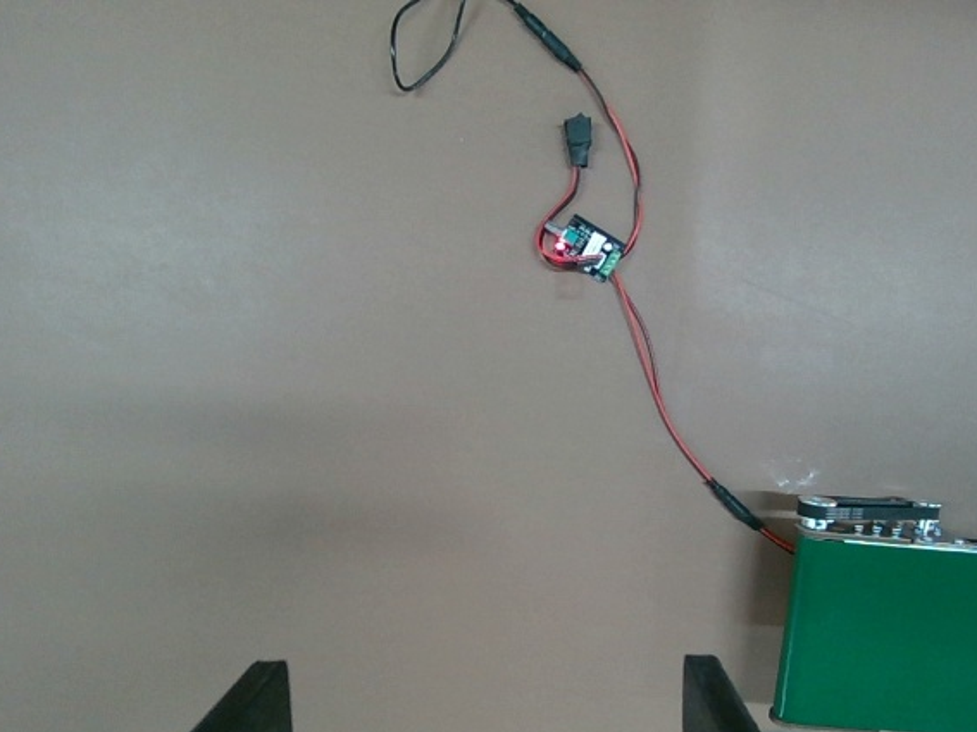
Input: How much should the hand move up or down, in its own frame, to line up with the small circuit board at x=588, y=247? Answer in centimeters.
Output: Up 16.7 centimeters.
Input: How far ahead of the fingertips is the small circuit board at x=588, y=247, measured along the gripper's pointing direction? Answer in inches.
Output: 15.1 inches.
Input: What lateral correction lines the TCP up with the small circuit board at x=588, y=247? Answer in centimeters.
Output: Right 5.4 centimeters.
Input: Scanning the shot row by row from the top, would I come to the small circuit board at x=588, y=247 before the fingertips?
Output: Yes.
